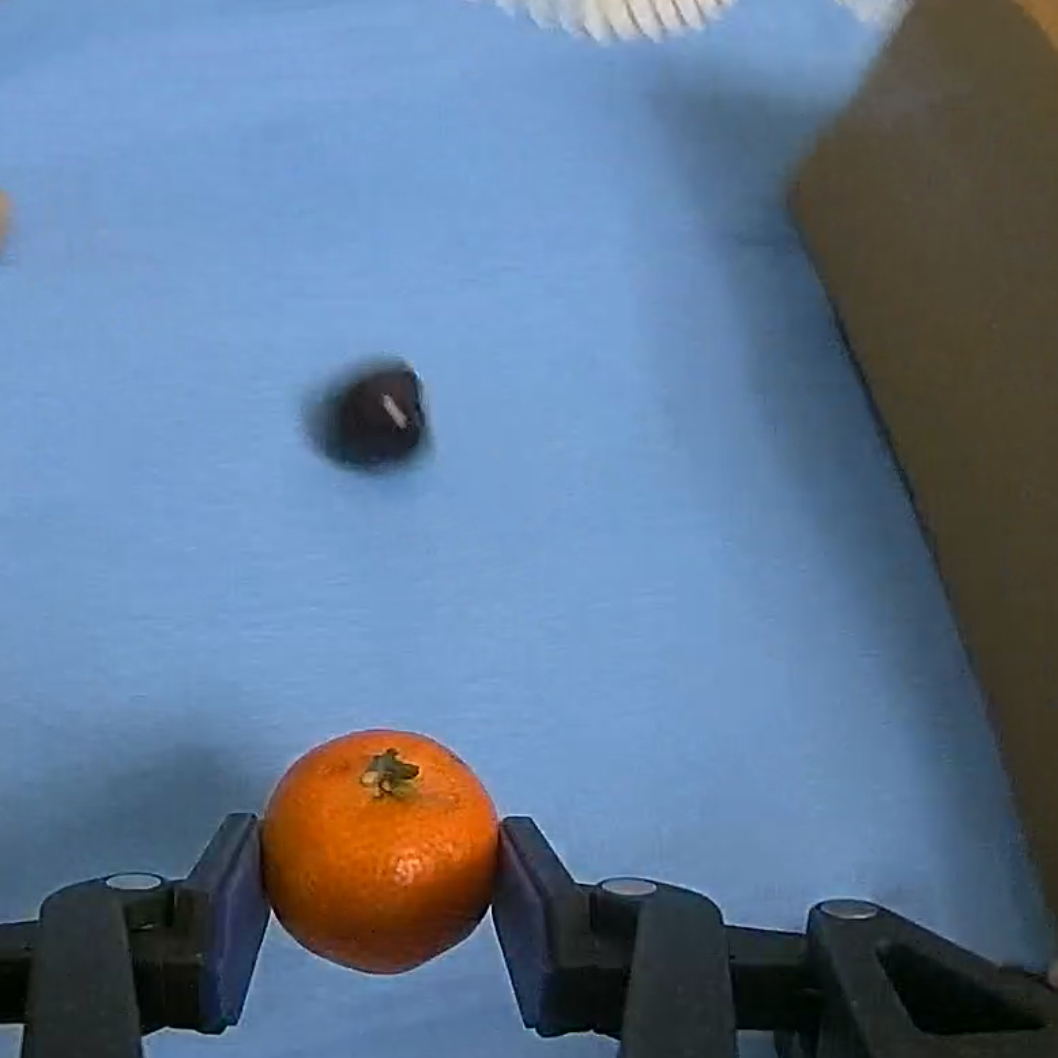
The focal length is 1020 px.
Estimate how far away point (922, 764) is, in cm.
25.6
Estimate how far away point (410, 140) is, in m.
0.32
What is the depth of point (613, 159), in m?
0.33
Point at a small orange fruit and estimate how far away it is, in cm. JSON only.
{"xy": [380, 831], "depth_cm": 13.4}
